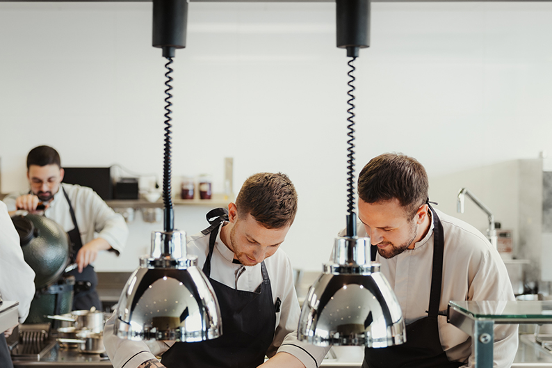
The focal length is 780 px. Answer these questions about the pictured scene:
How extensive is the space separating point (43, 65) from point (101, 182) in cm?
86

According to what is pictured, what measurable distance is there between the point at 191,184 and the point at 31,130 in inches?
43.4

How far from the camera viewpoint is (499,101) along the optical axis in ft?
16.9

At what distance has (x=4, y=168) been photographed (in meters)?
5.00

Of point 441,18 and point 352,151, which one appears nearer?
point 352,151

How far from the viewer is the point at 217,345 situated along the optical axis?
2.40 m

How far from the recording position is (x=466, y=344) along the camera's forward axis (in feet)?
7.51

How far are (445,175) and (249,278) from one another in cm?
300

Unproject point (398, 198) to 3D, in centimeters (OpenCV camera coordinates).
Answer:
(33, 4, 212)

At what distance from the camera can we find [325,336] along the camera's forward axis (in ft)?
4.66

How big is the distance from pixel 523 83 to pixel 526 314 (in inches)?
154

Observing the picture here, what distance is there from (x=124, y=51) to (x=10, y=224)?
2403 mm

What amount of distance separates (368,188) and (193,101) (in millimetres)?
3077

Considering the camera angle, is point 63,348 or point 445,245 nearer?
point 445,245

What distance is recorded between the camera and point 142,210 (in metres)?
5.08

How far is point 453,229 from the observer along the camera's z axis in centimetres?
234

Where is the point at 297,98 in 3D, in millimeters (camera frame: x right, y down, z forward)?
(141, -557, 5107)

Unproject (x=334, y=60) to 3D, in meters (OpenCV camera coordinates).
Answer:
(0.38, -0.80, 5.12)

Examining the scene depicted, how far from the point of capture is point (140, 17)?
16.5 ft

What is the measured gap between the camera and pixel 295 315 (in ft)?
8.02

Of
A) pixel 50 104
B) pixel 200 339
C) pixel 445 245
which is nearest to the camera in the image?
pixel 200 339

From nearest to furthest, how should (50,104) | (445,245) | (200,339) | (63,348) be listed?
1. (200,339)
2. (445,245)
3. (63,348)
4. (50,104)
